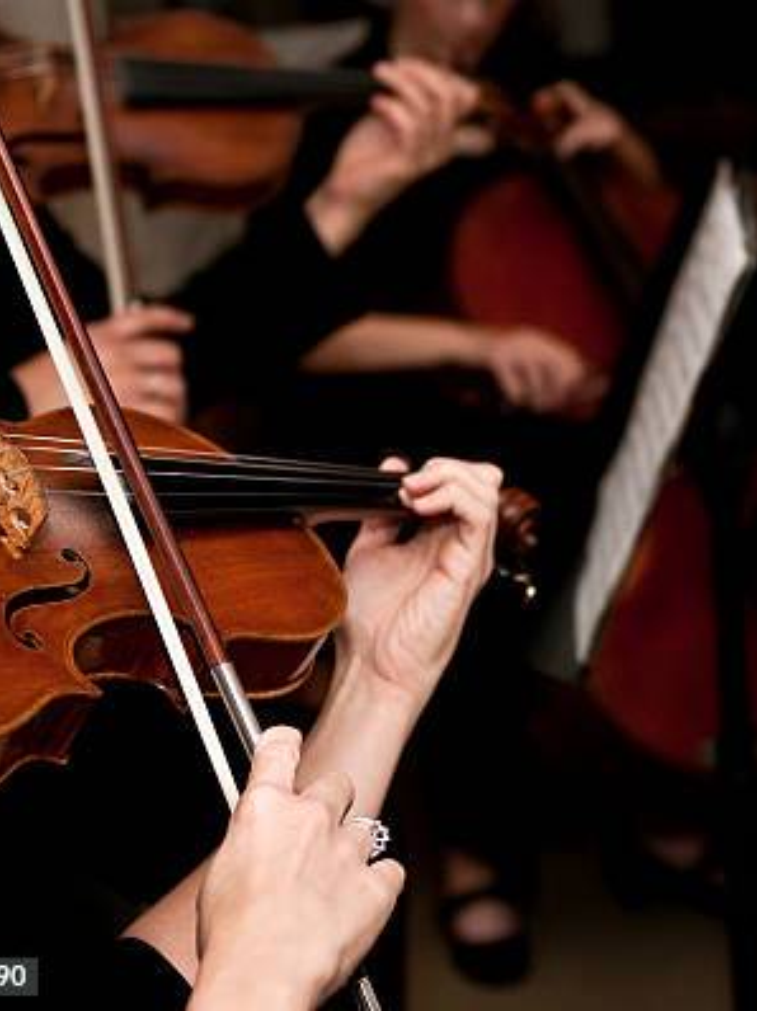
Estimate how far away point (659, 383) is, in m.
2.35
